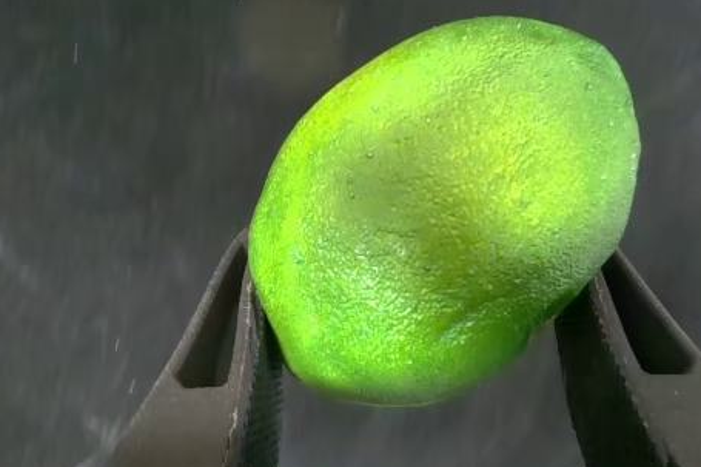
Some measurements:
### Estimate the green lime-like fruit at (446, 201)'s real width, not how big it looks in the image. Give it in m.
0.067 metres.

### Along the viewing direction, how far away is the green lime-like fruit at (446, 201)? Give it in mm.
65 millimetres.

